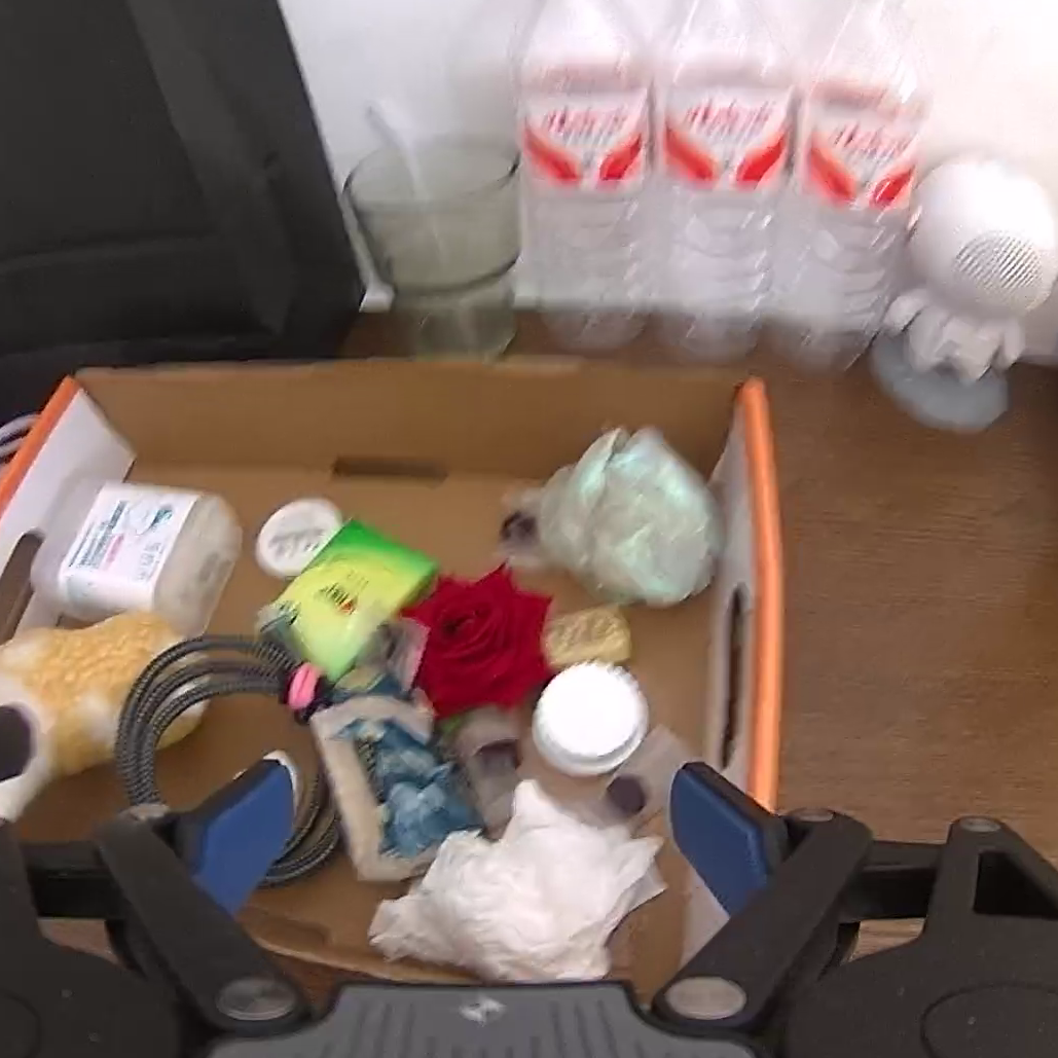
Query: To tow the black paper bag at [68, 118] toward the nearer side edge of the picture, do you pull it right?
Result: no
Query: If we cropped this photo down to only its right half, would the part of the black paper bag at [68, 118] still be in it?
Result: no
